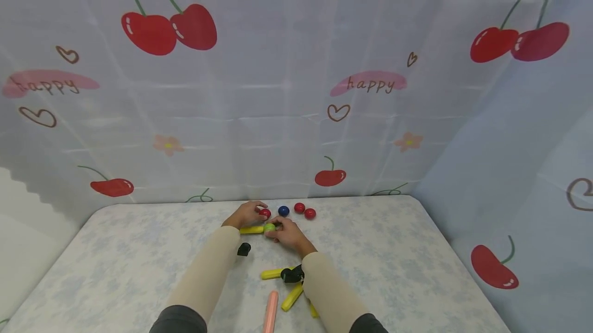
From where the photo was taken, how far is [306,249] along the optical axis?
0.492m

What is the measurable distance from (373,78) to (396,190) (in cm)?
43.3

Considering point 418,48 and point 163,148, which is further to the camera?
point 163,148

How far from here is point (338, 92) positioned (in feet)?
1.530

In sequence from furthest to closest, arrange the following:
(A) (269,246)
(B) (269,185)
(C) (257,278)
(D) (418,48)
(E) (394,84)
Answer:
1. (B) (269,185)
2. (A) (269,246)
3. (C) (257,278)
4. (E) (394,84)
5. (D) (418,48)

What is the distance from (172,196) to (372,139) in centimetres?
60.6

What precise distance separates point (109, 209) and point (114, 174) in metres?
0.144

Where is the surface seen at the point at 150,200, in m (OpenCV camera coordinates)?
(-0.439, 0.114, 0.672)

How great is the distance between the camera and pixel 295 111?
1.623 feet

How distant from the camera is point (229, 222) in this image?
20.07 inches

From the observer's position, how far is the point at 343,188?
2.324ft

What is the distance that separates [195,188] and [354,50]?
564mm

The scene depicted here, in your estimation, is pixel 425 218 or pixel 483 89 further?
pixel 425 218

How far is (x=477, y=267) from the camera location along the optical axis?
0.518 m

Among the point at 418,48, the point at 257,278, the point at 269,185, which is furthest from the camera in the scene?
the point at 269,185

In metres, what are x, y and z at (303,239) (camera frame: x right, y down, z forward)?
(0.021, 0.193, 0.526)

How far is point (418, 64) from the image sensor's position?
0.445m

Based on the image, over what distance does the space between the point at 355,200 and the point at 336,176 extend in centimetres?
12.7

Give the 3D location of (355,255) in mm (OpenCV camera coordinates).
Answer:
(158, 257, 572)

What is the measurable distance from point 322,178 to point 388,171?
198 millimetres

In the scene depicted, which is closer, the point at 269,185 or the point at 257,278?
the point at 257,278

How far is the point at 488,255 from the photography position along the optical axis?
0.498 metres

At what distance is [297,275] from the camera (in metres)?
0.462
